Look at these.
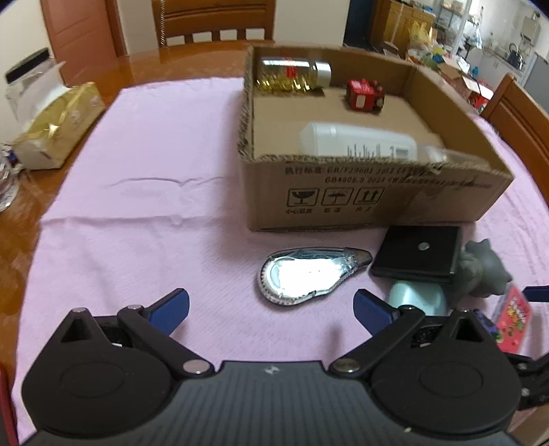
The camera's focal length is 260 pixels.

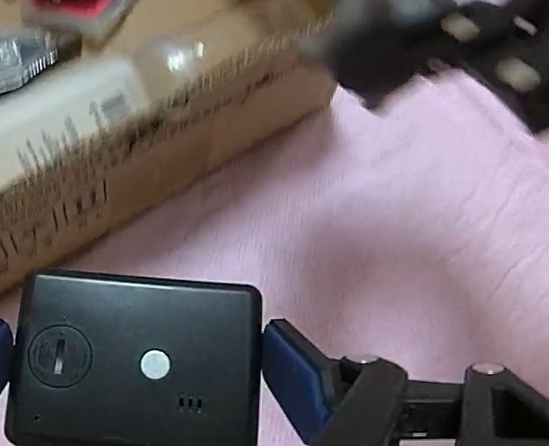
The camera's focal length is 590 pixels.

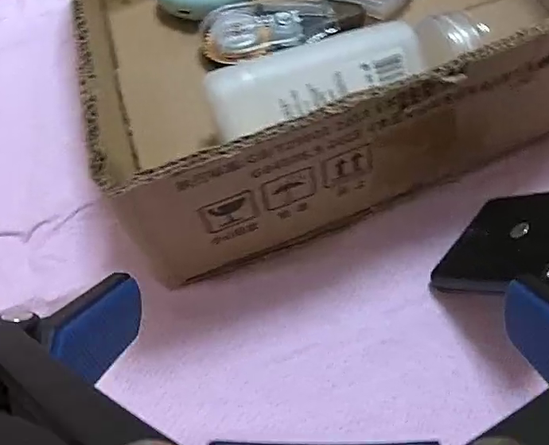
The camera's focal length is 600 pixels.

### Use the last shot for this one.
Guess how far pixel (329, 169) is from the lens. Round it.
~9 inches

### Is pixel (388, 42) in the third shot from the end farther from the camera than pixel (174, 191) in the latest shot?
Yes

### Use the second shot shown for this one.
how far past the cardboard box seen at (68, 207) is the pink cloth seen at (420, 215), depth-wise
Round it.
~4 inches

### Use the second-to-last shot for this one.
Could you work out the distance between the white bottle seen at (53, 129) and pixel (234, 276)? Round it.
~4 inches

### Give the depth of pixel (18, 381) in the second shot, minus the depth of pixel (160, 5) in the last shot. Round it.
-8 inches

